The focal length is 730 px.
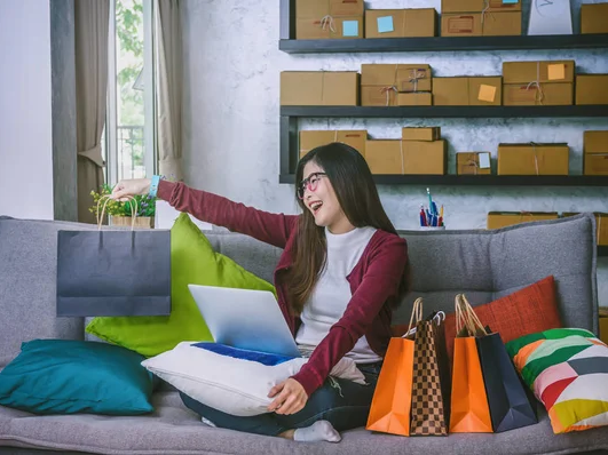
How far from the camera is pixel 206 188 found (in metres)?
4.89

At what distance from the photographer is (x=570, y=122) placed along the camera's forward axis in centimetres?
449

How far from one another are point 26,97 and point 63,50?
280 mm

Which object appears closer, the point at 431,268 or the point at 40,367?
the point at 40,367

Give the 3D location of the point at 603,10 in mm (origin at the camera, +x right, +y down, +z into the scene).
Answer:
(1728, -1250, 4224)

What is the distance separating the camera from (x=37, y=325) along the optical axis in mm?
2115

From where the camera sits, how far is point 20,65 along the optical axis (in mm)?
2888

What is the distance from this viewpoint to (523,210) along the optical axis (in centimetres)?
453

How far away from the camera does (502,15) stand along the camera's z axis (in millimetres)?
4278

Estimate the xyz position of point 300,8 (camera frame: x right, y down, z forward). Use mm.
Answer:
(-21, -1313, 4391)

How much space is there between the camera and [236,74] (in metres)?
4.81

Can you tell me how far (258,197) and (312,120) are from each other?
2.02 ft

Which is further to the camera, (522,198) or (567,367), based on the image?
(522,198)

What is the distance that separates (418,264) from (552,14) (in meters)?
2.78

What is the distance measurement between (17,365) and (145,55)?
3.07 metres

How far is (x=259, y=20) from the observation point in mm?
4769

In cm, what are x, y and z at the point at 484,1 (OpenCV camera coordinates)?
(106, -132, 428)

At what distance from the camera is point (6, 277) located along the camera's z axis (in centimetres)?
215

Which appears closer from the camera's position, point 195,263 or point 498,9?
point 195,263

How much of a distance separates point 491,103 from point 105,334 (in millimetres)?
2938

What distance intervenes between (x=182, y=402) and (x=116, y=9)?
3001mm

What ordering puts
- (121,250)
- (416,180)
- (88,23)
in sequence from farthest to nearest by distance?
(416,180) > (88,23) > (121,250)

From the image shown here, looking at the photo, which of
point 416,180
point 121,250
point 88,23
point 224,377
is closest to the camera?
point 224,377
